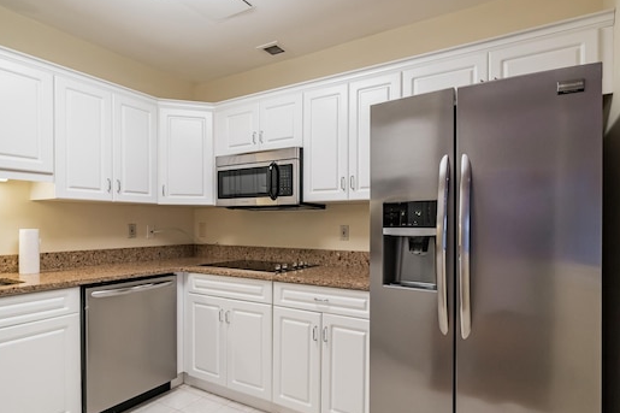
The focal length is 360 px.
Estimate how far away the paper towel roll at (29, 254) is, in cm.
240.6
